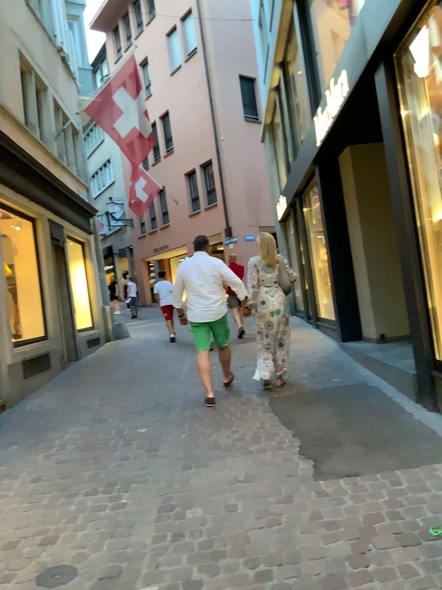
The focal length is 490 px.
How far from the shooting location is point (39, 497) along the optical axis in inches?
127

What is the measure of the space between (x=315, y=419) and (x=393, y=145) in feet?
7.64

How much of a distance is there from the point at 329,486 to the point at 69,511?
62.1 inches

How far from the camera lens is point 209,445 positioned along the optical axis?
3863 millimetres

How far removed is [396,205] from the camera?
3.89 m

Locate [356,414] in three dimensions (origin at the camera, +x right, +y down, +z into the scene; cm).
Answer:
(113, 104, 402)

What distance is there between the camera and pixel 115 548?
2537 mm

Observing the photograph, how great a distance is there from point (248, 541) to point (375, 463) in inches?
41.9

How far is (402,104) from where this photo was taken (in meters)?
3.91

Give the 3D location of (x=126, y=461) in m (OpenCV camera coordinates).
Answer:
(-0.71, 1.31, 3.73)

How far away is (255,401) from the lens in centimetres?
490

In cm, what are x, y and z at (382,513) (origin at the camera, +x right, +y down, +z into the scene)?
(82, 114, 247)

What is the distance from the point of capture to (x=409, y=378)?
13.6 feet

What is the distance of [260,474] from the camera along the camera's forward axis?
316cm

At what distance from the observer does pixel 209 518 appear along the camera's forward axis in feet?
8.85
